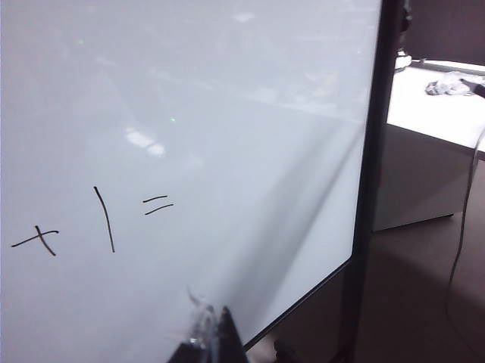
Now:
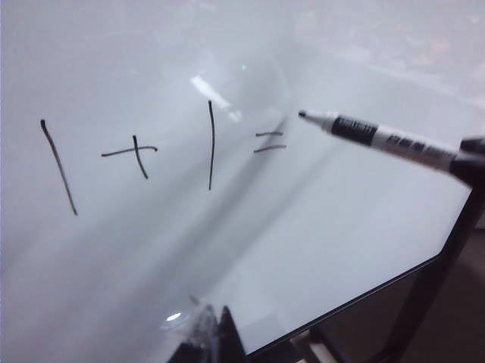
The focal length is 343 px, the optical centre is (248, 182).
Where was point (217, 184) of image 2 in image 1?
[119, 245]
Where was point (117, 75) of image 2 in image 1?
[12, 186]
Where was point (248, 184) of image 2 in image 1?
[148, 239]
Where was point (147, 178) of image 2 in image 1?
[55, 255]
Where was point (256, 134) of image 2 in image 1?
[143, 201]
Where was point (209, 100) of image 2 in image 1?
[94, 186]
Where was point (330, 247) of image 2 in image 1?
[243, 273]
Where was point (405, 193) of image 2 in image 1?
[296, 214]
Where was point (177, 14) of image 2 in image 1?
[52, 136]
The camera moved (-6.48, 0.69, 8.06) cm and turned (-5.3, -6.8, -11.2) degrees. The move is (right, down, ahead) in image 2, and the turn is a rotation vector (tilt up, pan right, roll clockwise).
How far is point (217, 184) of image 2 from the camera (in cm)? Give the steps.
Match in image 1: (119, 245)
Lens distortion: small
With the camera's turn undone = (119, 245) rotated by (5.3, 6.8, 11.2) degrees = (158, 190)
Parallax in x = 158 - 217 = -59 px
Pixels from centre = 158 - 248 = -90 px
Depth = (focal length × move right - pixels from centre × move ahead) / parallax = (343 × (-6.48) - (-90) × 8.06) / (-59) = (-2222.64 - (-725.4)) / (-59) = -1497.24 / (-59) = 25.4 cm
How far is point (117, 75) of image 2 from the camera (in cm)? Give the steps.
Match in image 1: (12, 186)
Lens distortion: small
With the camera's turn undone = (12, 186) rotated by (5.3, 6.8, 11.2) degrees = (72, 116)
Parallax in x = 72 - 117 = -45 px
Pixels from centre = 72 - 248 = -176 px
Depth = (focal length × move right - pixels from centre × move ahead) / parallax = (343 × (-6.48) - (-176) × 8.06) / (-45) = (-2222.64 - (-1418.56)) / (-45) = -804.08 / (-45) = 17.9 cm
